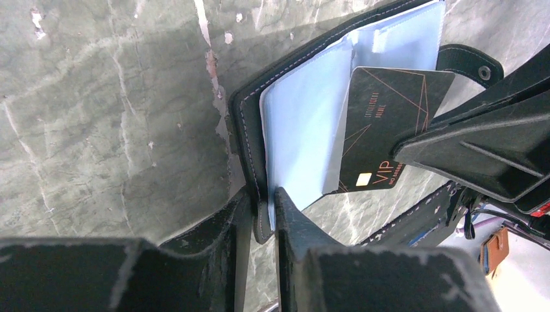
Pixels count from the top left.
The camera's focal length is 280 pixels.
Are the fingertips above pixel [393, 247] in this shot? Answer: Yes.
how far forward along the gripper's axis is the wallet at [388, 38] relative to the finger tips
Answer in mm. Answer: Still 57mm.
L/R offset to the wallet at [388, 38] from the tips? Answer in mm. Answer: Roughly 64mm to the right for the wallet at [388, 38].
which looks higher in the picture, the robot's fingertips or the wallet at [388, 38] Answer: The wallet at [388, 38] is higher in the picture.
